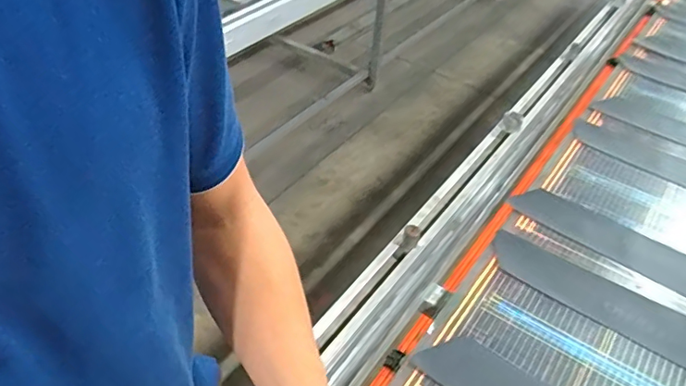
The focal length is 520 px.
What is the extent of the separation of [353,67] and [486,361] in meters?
2.38

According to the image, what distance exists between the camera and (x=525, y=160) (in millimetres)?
1062

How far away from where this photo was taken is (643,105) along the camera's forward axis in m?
1.26

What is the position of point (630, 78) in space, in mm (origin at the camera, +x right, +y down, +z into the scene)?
(749, -294, 1386)

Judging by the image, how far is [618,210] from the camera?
0.96m

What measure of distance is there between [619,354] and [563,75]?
0.87 meters

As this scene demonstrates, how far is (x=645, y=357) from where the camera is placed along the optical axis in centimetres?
73.5

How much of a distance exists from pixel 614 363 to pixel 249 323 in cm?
53.6

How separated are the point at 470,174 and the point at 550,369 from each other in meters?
0.46

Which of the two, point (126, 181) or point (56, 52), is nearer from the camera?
point (56, 52)

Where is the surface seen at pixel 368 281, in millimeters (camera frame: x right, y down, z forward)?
(38, 139, 789)

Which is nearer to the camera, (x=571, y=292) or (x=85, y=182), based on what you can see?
(x=85, y=182)

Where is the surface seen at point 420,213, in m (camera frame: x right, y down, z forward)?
(0.133, 0.038, 0.900)

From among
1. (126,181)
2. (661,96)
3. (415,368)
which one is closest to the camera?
(126,181)

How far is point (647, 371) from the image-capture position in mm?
724

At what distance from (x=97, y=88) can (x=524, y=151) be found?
0.98 m

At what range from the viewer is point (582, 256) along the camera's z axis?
0.88m

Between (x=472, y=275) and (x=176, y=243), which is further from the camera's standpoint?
(x=472, y=275)

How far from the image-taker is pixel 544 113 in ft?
4.01

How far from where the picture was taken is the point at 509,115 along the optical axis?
1093mm

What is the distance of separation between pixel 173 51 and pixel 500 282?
26.98 inches

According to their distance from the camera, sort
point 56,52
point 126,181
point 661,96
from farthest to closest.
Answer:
1. point 661,96
2. point 126,181
3. point 56,52

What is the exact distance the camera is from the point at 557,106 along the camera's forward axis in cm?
128.0
